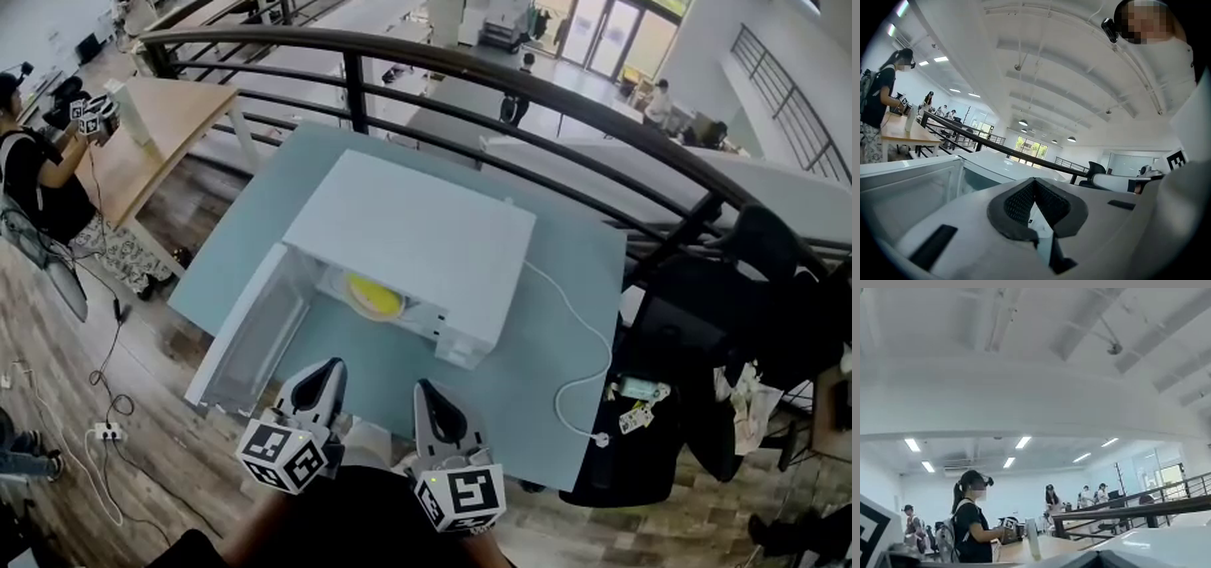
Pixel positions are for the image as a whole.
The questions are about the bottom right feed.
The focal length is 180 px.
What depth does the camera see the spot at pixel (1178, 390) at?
Maybe 410.8 centimetres.

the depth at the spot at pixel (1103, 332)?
Its depth is about 285.7 centimetres.

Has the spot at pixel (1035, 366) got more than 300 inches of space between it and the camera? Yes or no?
no

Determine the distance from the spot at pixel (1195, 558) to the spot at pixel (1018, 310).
Best guess: 303.7 centimetres.

